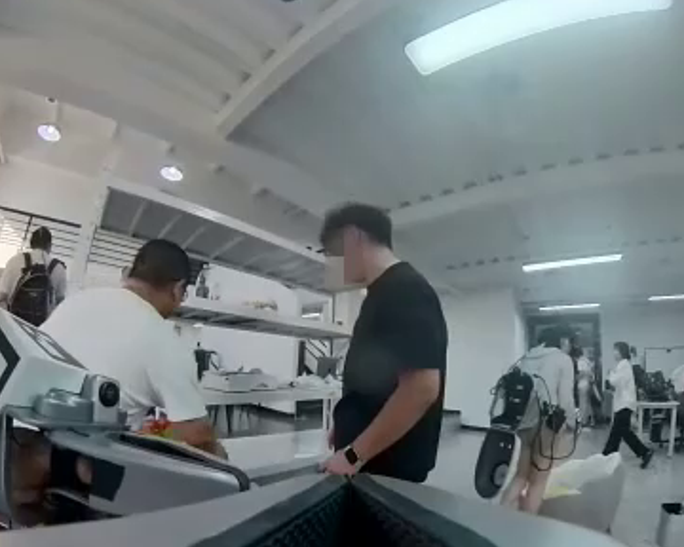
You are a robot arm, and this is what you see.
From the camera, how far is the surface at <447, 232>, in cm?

It's 359.4 cm away.

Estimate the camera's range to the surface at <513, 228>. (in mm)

That's 3271 mm.

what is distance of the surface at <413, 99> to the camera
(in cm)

188.0 cm from the camera.

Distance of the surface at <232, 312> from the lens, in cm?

Roughly 134.4 cm.

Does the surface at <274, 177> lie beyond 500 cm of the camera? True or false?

false

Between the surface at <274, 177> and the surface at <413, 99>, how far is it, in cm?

125.5 cm or so.

